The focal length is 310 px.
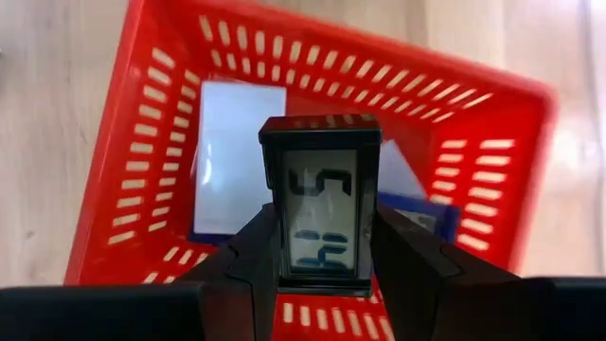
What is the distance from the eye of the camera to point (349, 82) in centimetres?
13.6

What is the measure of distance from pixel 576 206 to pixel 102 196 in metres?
0.237

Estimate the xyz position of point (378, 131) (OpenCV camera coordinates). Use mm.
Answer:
(21, -10, 85)

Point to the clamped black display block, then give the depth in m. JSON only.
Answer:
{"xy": [320, 204], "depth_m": 0.095}

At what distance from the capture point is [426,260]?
65 mm

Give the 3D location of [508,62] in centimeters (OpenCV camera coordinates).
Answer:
(11.6, -5.9, 17.0)

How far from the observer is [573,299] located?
0.117 ft

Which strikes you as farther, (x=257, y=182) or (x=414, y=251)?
(x=257, y=182)

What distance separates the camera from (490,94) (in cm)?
12.0

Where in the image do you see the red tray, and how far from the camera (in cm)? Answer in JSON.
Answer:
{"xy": [170, 114], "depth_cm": 12.9}

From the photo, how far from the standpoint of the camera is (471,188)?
0.449 feet

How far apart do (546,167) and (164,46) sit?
205 mm

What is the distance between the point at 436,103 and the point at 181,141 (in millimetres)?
117

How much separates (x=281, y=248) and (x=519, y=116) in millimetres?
104

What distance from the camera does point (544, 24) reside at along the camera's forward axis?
0.171 meters

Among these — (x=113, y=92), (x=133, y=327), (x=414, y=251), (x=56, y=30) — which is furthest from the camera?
(x=56, y=30)

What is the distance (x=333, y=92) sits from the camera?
0.147m

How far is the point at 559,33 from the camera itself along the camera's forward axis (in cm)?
17.2

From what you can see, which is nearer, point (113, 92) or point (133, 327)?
point (133, 327)
